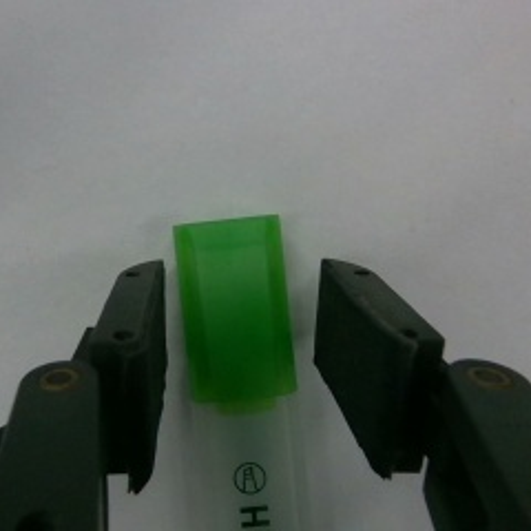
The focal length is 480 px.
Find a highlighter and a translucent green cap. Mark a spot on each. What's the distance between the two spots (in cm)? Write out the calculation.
Highlighter: pixel (246, 479), depth ≈ 11.7 cm
Translucent green cap: pixel (231, 262), depth ≈ 11.0 cm
Gap across the image ≈ 5.3 cm
Depth gap = 11.7 − 11.0 = 0.7 cm
Distance = √(gap across the image² + depth gap²) = √(5.3² + 0.7²) = 5.3 cm
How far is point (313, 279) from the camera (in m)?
0.119
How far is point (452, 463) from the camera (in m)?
0.064
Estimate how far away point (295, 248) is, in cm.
11.9
